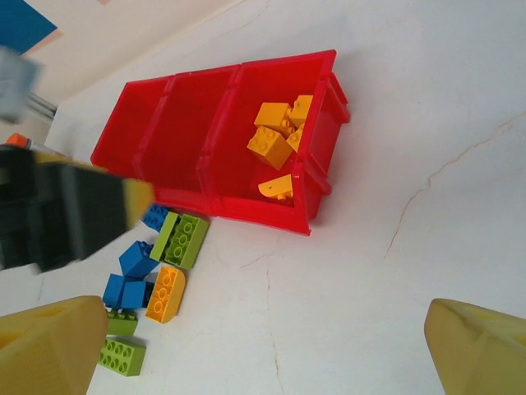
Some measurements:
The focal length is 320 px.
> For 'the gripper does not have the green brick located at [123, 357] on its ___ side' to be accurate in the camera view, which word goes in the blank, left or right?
Right.
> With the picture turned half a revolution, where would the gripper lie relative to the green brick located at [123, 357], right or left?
Left.
